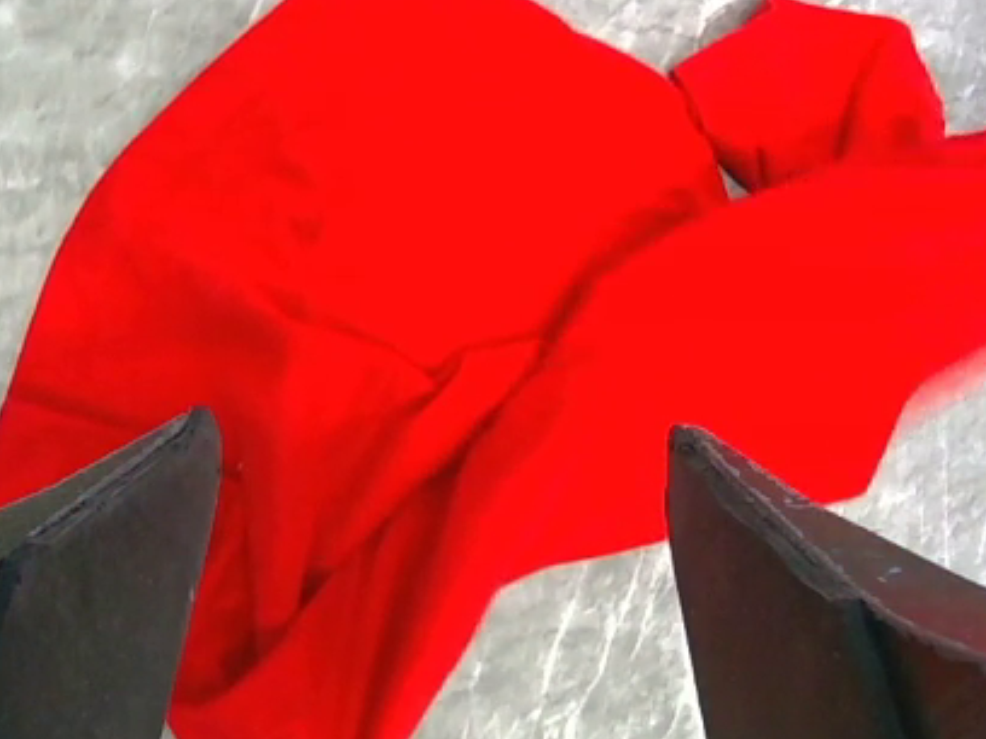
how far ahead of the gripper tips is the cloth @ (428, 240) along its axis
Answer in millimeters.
169mm
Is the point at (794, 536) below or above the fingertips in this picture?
below
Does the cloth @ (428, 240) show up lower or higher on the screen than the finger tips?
higher
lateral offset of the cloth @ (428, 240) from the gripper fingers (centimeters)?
1.4cm left
